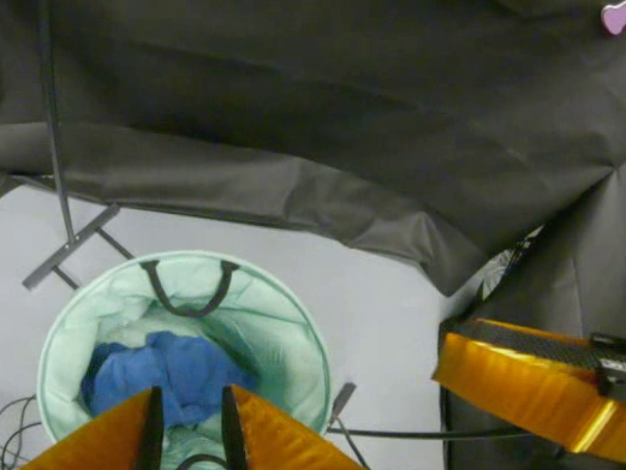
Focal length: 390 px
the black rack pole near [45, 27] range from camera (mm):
285
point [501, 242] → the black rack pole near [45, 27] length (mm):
1208
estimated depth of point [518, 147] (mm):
793
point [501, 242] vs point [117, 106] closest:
point [117, 106]
